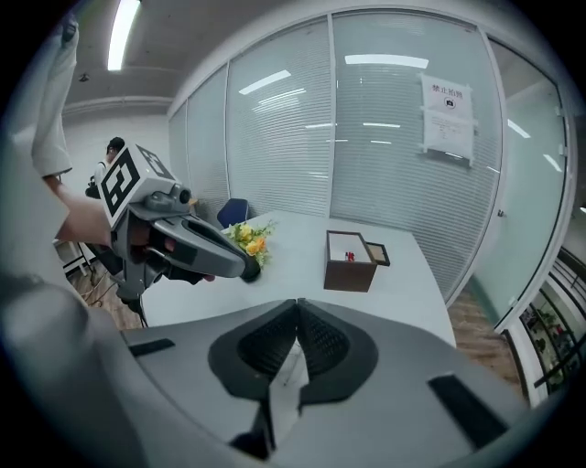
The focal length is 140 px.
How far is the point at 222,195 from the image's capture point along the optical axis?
4.967 feet

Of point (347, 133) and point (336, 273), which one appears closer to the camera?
point (336, 273)

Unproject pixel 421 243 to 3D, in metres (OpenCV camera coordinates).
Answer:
(0.801, 0.069, 0.711)

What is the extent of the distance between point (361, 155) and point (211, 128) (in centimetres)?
172.0

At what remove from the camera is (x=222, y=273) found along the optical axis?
13.1 centimetres

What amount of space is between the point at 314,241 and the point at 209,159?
1.736m

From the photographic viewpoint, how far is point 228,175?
4.426 ft

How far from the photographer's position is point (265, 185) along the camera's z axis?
45.16 inches

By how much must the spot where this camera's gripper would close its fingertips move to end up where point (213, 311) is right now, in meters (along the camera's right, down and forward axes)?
(-0.196, 0.139, 0.177)

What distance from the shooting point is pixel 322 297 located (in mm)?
338

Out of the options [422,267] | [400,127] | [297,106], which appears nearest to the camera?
[422,267]

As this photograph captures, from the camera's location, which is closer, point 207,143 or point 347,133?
point 347,133

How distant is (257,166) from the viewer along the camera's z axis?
112.7cm

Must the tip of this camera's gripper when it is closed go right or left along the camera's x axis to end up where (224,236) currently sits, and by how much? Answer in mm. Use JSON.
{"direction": "left", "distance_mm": 87}

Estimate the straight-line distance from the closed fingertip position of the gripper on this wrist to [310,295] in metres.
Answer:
0.268

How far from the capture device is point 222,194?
4.991ft

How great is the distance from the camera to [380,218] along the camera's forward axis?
2.639 feet

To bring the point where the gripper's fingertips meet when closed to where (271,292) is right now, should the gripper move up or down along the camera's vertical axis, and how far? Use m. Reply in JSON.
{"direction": "down", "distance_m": 0.109}

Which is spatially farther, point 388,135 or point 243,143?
point 243,143

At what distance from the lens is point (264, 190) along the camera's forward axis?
117.6 centimetres

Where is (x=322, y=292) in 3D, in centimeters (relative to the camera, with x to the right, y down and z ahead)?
(7.1, 16.3, 35.4)

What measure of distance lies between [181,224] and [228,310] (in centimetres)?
26.1

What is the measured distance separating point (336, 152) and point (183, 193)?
897 millimetres

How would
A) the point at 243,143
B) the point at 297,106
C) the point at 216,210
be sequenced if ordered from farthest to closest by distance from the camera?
the point at 216,210 > the point at 243,143 > the point at 297,106

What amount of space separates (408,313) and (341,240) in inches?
11.92

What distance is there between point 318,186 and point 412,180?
0.596m

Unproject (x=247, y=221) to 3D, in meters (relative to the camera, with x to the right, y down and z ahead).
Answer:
(-0.320, -0.074, 0.877)
